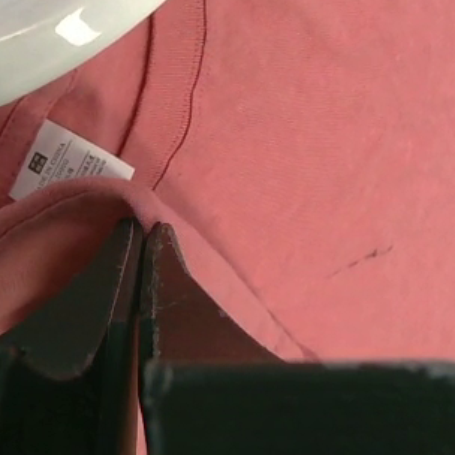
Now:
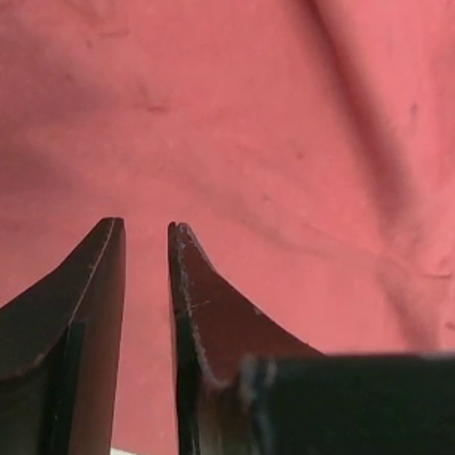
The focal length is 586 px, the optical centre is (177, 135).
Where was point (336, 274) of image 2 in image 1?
out of view
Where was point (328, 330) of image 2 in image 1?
out of view
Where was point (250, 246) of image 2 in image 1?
out of view
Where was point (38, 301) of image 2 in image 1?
on the gripper
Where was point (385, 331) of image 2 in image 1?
out of view
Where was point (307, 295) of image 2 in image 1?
out of view
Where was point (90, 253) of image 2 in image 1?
on the gripper
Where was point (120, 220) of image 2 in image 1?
on the gripper
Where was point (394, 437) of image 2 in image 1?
on the gripper
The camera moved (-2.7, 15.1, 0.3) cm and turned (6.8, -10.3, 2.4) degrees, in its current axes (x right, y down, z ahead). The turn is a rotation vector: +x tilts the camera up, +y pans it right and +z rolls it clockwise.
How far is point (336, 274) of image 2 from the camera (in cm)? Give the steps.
Same point in image 1: out of view, so can't triangulate
Depth ≈ 25.7 cm
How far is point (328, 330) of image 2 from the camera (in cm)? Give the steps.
Same point in image 1: out of view, so can't triangulate
Depth ≈ 26.4 cm
